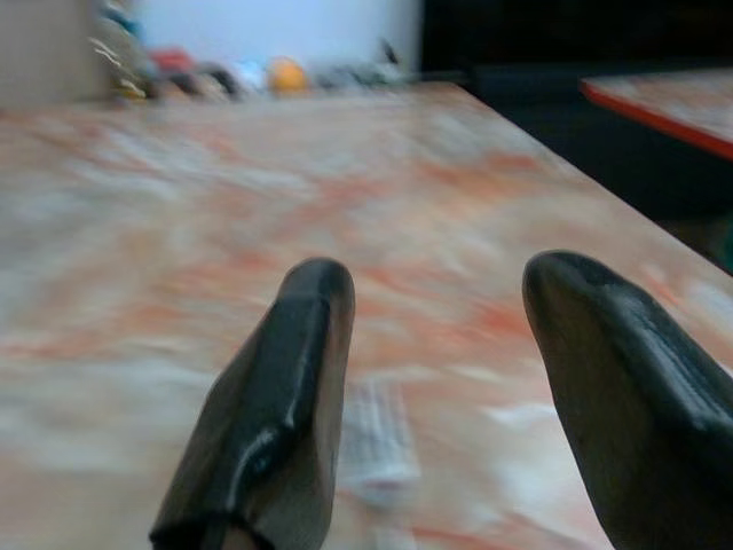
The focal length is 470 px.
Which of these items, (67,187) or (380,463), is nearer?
(380,463)

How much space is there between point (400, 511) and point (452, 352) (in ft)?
0.321

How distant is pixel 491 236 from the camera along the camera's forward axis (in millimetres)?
363

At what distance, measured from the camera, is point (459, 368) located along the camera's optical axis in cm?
24.7

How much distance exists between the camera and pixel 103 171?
0.507 metres

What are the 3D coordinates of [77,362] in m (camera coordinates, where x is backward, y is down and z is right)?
(-0.258, 0.050, -0.164)

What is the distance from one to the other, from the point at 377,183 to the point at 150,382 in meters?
0.287

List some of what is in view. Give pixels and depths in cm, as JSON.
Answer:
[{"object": "fork", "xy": [373, 440], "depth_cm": 21.0}]

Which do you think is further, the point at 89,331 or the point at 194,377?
the point at 89,331

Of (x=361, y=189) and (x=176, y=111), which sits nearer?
(x=361, y=189)

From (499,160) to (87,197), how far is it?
0.428m

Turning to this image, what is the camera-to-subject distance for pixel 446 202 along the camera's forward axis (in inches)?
16.46

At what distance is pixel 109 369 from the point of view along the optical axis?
253 mm

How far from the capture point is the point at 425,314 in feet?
0.937

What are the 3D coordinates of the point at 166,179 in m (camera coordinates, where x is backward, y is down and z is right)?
(-0.480, -0.100, -0.210)

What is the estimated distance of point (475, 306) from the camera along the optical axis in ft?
0.954

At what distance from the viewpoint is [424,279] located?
0.317m
